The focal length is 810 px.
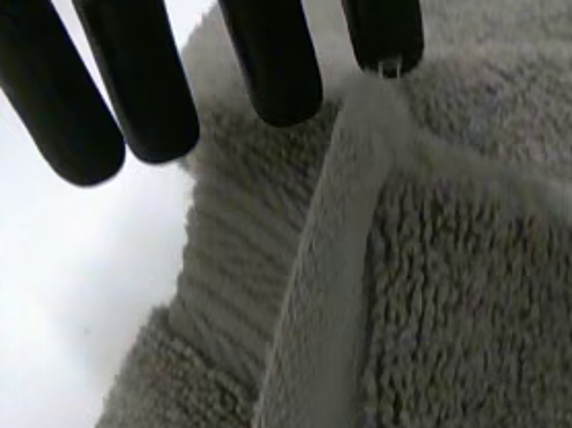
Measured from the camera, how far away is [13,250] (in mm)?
313

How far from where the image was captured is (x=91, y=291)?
0.880 ft

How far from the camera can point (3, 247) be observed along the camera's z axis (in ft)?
1.046

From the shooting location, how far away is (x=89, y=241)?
0.289 m

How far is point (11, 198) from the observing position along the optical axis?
0.344m
